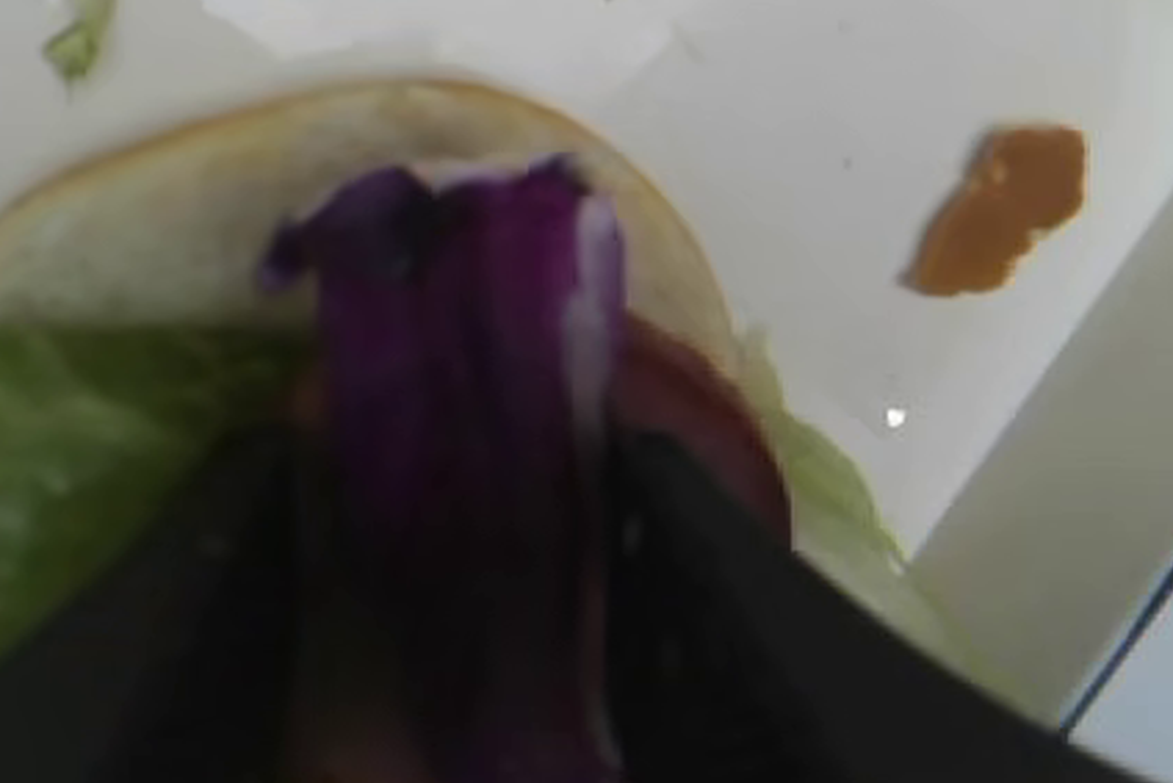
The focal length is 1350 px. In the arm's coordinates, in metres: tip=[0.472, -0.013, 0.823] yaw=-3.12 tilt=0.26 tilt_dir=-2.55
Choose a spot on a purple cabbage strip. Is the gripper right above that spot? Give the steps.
Purple cabbage strip: pixel (468, 452)
Going straight down, the gripper lands at: (454, 534)
Gap right in the image ≈ -0.002 m
Gap up in the image ≈ 0.012 m
Image right, in the arm's axes = (cos(yaw), sin(yaw)) = (cos(-3.12), sin(-3.12)) = (-1.000, -0.022)
Image up, in the arm's axes = (-sin(yaw), cos(yaw)) = (0.022, -1.000)
Move = gap right * image right + gap up * image up = -0.002 * (-1.000, -0.022) + 0.012 * (0.022, -1.000) = (0.002, -0.012) m
New position = tip + move = (0.472, -0.013) + (0.002, -0.012) = (0.474, -0.025) m
Length of the move = sqrt(0.002^2 + (-0.012)^2) = 0.012 m
Lined up (within 0.02 m)? 0.012 < 0.02, so yes
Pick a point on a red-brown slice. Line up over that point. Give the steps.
Red-brown slice: pixel (706, 424)
Going straight down, the gripper lands at: (454, 534)
Gap right in the image ≈ 0.023 m
Gap up in the image ≈ 0.009 m
Image right, in the arm's axes = (cos(yaw), sin(yaw)) = (cos(-3.12), sin(-3.12)) = (-1.000, -0.022)
Image up, in the arm's axes = (-sin(yaw), cos(yaw)) = (0.022, -1.000)
Move = gap right * image right + gap up * image up = 0.023 * (-1.000, -0.022) + 0.009 * (0.022, -1.000) = (-0.023, -0.010) m
New position = tip + move = (0.472, -0.013) + (-0.023, -0.010) = (0.449, -0.023) m
Length of the move = sqrt((-0.023)^2 + (-0.010)^2) = 0.025 m
Lined up to begin with (within 0.02 m)? 0.025 >= 0.02, so no
